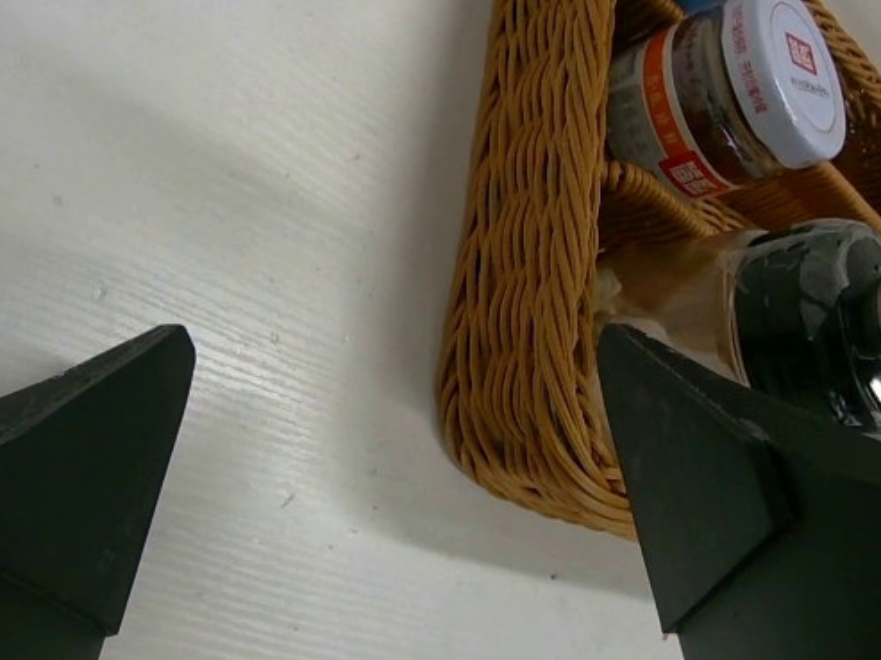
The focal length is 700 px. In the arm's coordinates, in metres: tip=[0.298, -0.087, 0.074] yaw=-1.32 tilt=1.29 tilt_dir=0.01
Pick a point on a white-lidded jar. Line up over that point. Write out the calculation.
White-lidded jar: at (726, 101)
Where the gripper would land: (257, 379)
Gap right in the picture ≈ 0.104 m
Gap up in the picture ≈ 0.084 m
Picture right, in the arm's axes = (cos(yaw), sin(yaw)) = (cos(-1.32), sin(-1.32)) = (0.248, -0.969)
Picture up, in the arm's axes = (-sin(yaw), cos(yaw)) = (0.969, 0.248)
Move = gap right · picture right + gap up · picture up = 0.104 · (0.248, -0.969) + 0.084 · (0.969, 0.248) = (0.107, -0.080) m
Goal = tip + move = (0.298, -0.087) + (0.107, -0.080) = (0.405, -0.167) m
Distance to move = √(0.107² + (-0.080)²) = 0.134 m
Already lined up (within 0.02 m)? 0.134 ≥ 0.02, so no
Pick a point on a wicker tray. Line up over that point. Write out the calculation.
Wicker tray: at (553, 204)
Where the gripper would land: (257, 379)
Gap right in the picture ≈ 0.066 m
Gap up in the picture ≈ 0.051 m
Picture right, in the arm's axes = (cos(yaw), sin(yaw)) = (cos(-1.32), sin(-1.32)) = (0.248, -0.969)
Picture up, in the arm's axes = (-sin(yaw), cos(yaw)) = (0.969, 0.248)
Move = gap right · picture right + gap up · picture up = 0.066 · (0.248, -0.969) + 0.051 · (0.969, 0.248) = (0.066, -0.051) m
Goal = tip + move = (0.298, -0.087) + (0.066, -0.051) = (0.364, -0.138) m
Distance to move = √(0.066² + (-0.051)²) = 0.083 m
Already lined up (within 0.02 m)? 0.083 ≥ 0.02, so no
